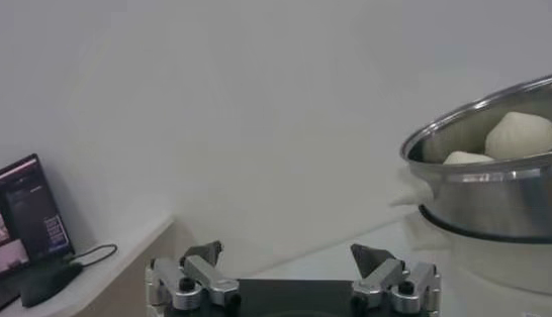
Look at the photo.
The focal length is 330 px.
1. How much more distant than pixel (x=510, y=191) is pixel (x=338, y=29)? (in inches)
Approx. 16 in.
